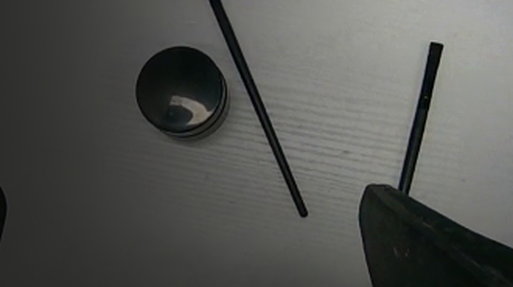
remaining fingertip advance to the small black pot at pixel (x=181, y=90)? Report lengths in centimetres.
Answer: Estimated 12.6 cm.
